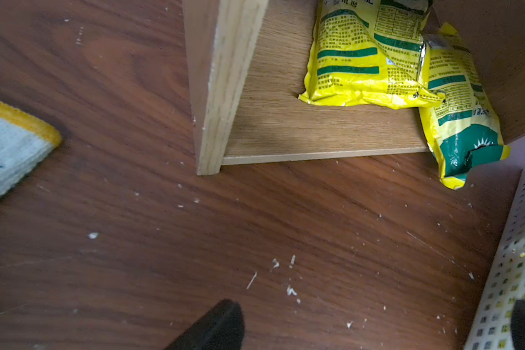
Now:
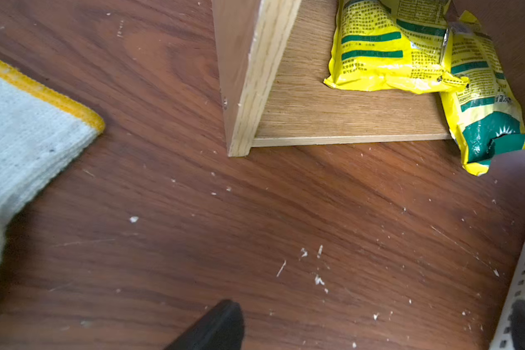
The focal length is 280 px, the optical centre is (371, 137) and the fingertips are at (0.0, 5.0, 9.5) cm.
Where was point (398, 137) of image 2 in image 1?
[375, 151]
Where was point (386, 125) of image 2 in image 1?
[363, 140]
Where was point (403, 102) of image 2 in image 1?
[381, 116]
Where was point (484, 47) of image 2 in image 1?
[462, 60]
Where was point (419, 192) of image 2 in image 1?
[395, 198]
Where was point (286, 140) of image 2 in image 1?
[258, 158]
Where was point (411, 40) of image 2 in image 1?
[388, 55]
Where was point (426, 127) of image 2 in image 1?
[404, 141]
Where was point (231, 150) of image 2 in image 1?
[200, 169]
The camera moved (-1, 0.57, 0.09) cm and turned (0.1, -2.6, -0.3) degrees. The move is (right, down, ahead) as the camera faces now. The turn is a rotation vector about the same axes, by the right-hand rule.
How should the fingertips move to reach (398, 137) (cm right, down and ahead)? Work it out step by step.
In image 1: (375, 151)
Lens distortion: small, but non-square pixels can throw off triangulation
Depth by eye ≈ 23.2 cm
Right of the camera = (x − centre x) × depth ÷ focal length = (398 − 371) × 23.2 ÷ 280 = 2.2 cm
Down from the camera = (y − centre y) × depth ÷ focal length = (137 − 137) × 23.2 ÷ 280 = 0.0 cm
From the fingertips = (right, down, depth) − fingertips = (2.2, 0.0, 23.2) − (0.0, 5.0, 9.5) = (2.2, -5.0, 13.7) cm
Between the fingers? no
